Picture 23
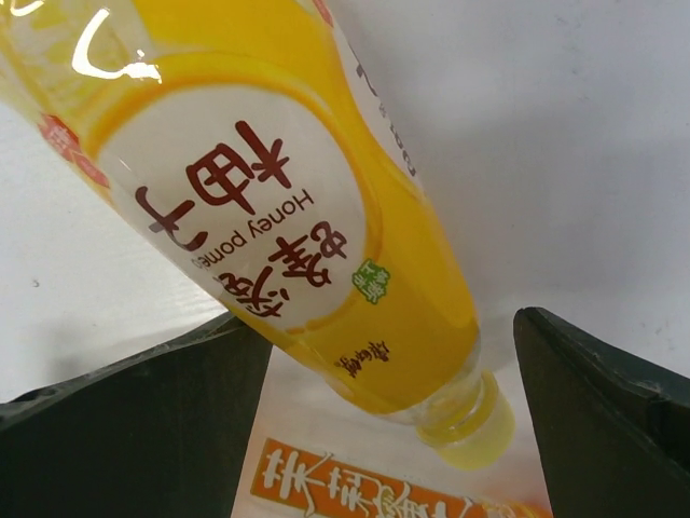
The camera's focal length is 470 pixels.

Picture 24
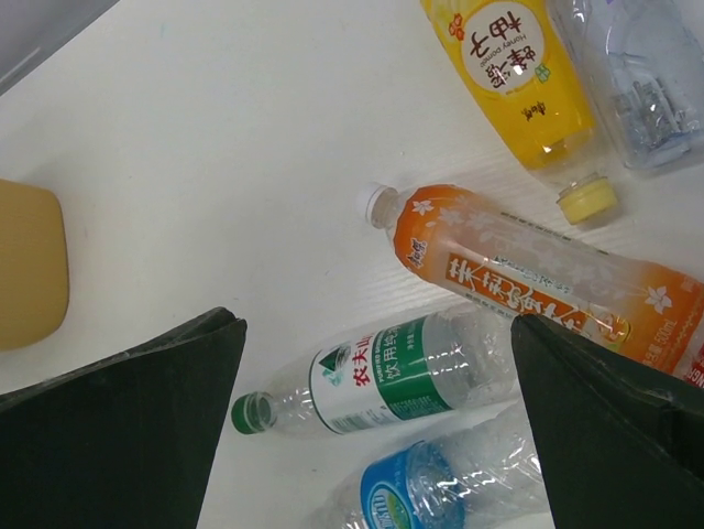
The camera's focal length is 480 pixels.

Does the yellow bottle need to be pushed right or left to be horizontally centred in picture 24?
Left

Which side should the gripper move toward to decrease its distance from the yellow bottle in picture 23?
Left

